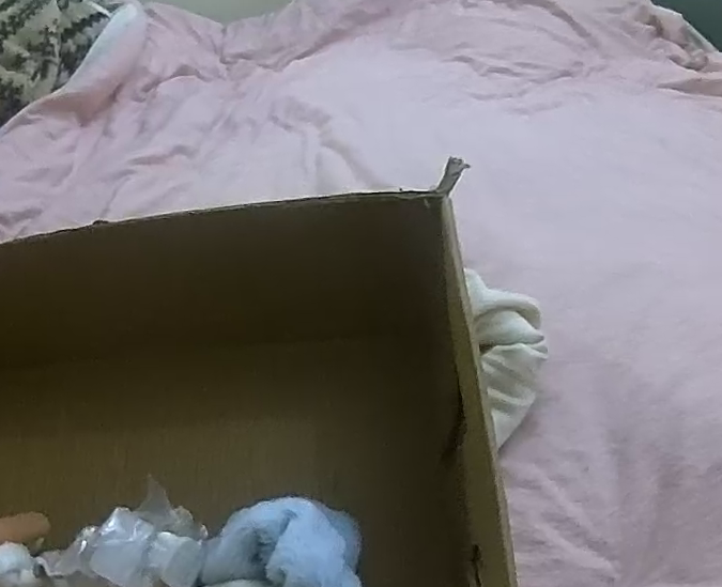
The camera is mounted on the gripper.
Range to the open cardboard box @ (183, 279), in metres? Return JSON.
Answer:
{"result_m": 0.316}
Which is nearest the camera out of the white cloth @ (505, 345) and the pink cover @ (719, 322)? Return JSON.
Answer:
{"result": "white cloth"}
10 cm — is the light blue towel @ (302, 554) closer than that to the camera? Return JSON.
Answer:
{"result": false}
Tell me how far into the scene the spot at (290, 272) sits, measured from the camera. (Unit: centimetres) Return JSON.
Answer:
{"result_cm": 31.9}
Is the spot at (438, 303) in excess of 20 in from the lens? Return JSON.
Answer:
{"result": false}
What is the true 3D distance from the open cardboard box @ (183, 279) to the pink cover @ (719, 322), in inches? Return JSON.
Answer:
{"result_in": 14.5}
